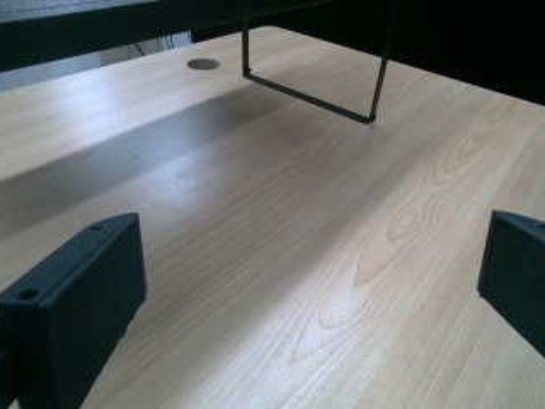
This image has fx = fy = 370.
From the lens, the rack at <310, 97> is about 555 mm away.
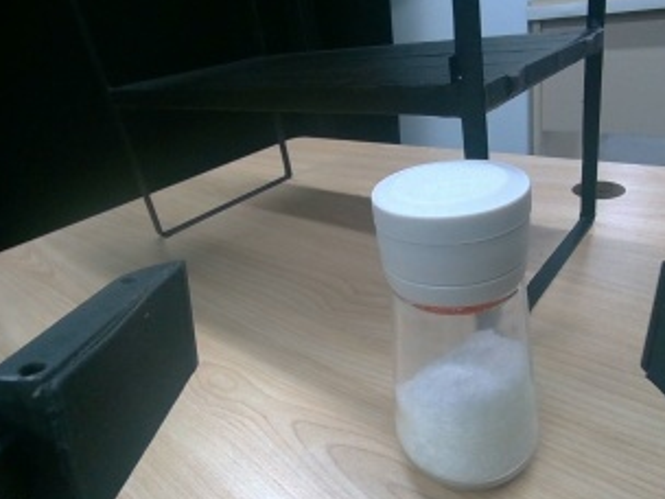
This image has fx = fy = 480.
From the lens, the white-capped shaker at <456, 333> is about 174 mm away.
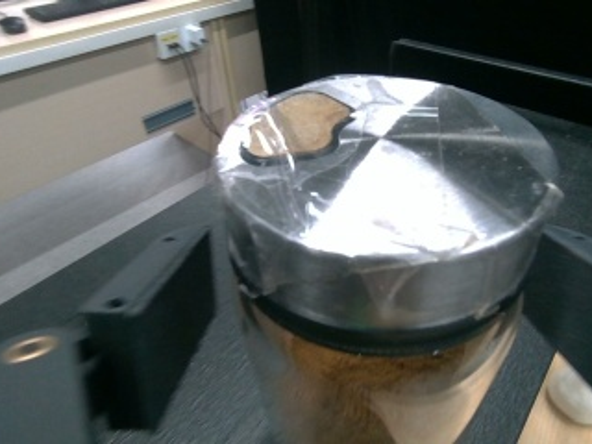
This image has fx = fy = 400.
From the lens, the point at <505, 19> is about 953 mm away.
